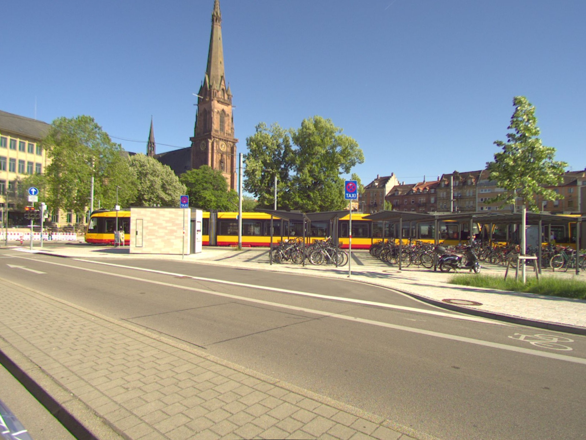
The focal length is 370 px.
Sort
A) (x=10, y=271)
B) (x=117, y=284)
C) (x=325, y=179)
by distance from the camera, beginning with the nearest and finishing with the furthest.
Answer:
1. (x=117, y=284)
2. (x=10, y=271)
3. (x=325, y=179)

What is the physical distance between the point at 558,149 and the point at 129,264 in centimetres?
1688

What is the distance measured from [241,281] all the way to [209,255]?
12.8 metres

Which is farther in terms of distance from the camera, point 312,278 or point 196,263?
point 196,263

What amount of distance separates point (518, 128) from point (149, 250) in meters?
19.3

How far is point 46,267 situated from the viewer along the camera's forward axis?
48.8 ft

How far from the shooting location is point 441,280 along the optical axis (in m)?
13.5

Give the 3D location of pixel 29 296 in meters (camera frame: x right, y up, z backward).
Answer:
(-5.26, -1.47, -7.09)

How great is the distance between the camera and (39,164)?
243 ft

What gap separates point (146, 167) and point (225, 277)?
6612 centimetres

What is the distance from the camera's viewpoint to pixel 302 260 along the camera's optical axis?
16.7 meters

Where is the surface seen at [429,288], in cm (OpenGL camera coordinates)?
(386, -187, -1049)

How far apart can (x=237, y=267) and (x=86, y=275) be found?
18.2 ft

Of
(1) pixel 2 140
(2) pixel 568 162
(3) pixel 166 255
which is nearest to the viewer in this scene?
(2) pixel 568 162

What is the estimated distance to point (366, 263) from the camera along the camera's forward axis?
19.5 m

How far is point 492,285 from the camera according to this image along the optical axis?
1142cm

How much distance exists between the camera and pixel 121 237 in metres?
27.5

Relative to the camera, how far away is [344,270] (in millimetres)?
15910

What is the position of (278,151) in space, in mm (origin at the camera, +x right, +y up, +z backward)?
(-2806, 12451, -68612)

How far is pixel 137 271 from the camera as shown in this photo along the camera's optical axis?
13.8m

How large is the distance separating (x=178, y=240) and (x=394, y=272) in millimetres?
12841

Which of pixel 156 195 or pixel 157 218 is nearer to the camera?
pixel 157 218

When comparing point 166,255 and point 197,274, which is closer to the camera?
point 197,274
